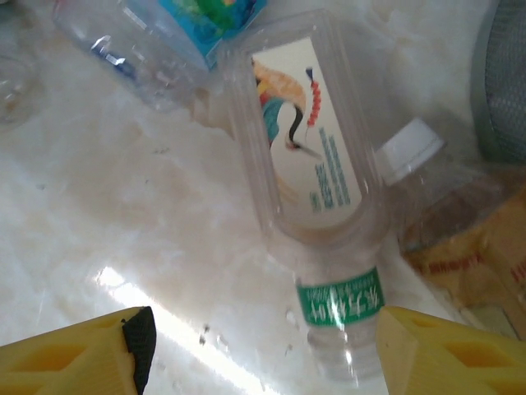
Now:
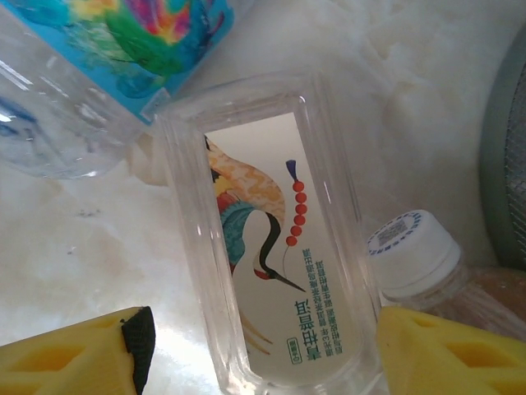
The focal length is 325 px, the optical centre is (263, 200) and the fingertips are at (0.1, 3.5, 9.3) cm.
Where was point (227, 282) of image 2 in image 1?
[266, 152]
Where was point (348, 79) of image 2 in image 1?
[357, 38]
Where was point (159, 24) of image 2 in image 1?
out of view
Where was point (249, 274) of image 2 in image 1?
[282, 146]
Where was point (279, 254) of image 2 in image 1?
[302, 132]
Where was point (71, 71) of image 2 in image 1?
[169, 18]
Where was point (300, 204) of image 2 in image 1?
[316, 97]
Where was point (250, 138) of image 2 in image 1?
[281, 55]
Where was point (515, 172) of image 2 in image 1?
[496, 92]
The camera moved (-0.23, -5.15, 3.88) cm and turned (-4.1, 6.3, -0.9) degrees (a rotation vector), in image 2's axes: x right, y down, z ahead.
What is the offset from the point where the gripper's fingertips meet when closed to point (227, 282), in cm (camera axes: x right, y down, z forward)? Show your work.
Same point in image 1: (266, 152)
Lens distortion: small
Without the rotation = (266, 152) rotated by (4.1, -6.3, 0.9) degrees = (231, 127)
Parallax in y = 127 − 282 = -155 px
Pixels from centre = 127 − 200 = -73 px
Depth = (focal length × move down − pixels from centre × move ahead) ÷ parallax = (325 × (-5.15) − (-73) × 3.88) ÷ (-155) = (-1673.75 − (-283.24)) ÷ (-155) = -1390.51 ÷ (-155) = 9.0 cm
Right of the camera = (x − centre x) × depth ÷ focal length = (227 − 263) × 9.0 ÷ 325 = -1.0 cm
Down from the camera = (y − centre y) × depth ÷ focal length = (282 − 200) × 9.0 ÷ 325 = 2.3 cm
Offset = (right, down, depth) − fingertips = (-1.0, 2.3, 9.0) − (0.1, 3.5, 9.3) = (-1.1, -1.2, -0.3) cm
Between the fingers? maybe
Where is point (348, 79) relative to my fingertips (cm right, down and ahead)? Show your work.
Same point in image 1: (357, 38)
Lens distortion: small
Without the rotation = (357, 38) rotated by (4.1, -6.3, 0.9) degrees = (325, 14)
Parallax in y = 14 − 79 = -65 px
Pixels from centre = 14 − 200 = -186 px
Depth = (focal length × move down − pixels from centre × move ahead) ÷ parallax = (325 × (-5.15) − (-186) × 3.88) ÷ (-65) = (-1673.75 − (-721.68)) ÷ (-65) = -952.07 ÷ (-65) = 14.6 cm
Right of the camera = (x − centre x) × depth ÷ focal length = (348 − 263) × 14.6 ÷ 325 = 3.8 cm
Down from the camera = (y − centre y) × depth ÷ focal length = (79 − 200) × 14.6 ÷ 325 = -5.4 cm
Offset = (right, down, depth) − fingertips = (3.8, -5.4, 14.6) − (0.1, 3.5, 9.3) = (3.7, -8.9, 5.3) cm
Between the fingers? no
